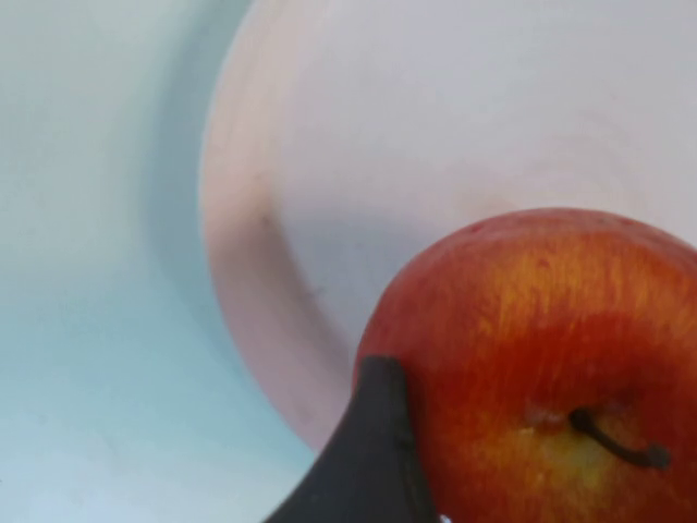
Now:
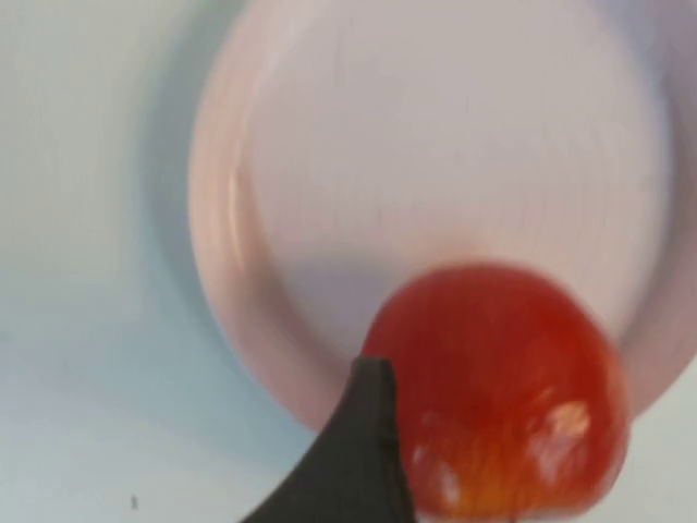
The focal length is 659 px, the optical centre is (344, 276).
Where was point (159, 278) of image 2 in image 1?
[194, 359]
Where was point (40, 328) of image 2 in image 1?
[78, 425]
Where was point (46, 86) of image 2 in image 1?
[28, 161]
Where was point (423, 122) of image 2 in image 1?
[480, 141]
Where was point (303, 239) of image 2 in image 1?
[351, 298]
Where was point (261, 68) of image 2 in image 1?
[269, 107]
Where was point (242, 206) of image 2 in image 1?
[273, 272]
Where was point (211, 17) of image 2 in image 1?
[200, 50]
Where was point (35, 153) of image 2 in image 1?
[32, 238]
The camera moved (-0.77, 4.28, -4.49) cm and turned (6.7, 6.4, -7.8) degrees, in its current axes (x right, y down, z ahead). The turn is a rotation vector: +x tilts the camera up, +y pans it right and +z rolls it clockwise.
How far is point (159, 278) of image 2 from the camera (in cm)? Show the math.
Same point in image 1: (194, 359)
Lens distortion: small
With the camera's turn undone = (194, 359) rotated by (-6.7, -6.4, 7.8) degrees = (94, 415)
Parallax in y = 415 - 278 = 137 px
Pixels from centre = 415 - 276 = 139 px
Depth = (focal length * move down - pixels from centre * move ahead) / parallax = (659 * 4.28 - 139 * (-4.49)) / 137 = (2820.52 - (-624.11)) / 137 = 3444.63 / 137 = 25.1 cm
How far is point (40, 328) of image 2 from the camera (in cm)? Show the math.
Same point in image 1: (78, 425)
Lens distortion: small
With the camera's turn undone = (78, 425) rotated by (-6.7, -6.4, 7.8) degrees = (-48, 473)
Parallax in y = 473 - 328 = 145 px
Pixels from centre = 473 - 276 = 197 px
Depth = (focal length * move down - pixels from centre * move ahead) / parallax = (659 * 4.28 - 197 * (-4.49)) / 145 = (2820.52 - (-884.53)) / 145 = 3705.05 / 145 = 25.6 cm
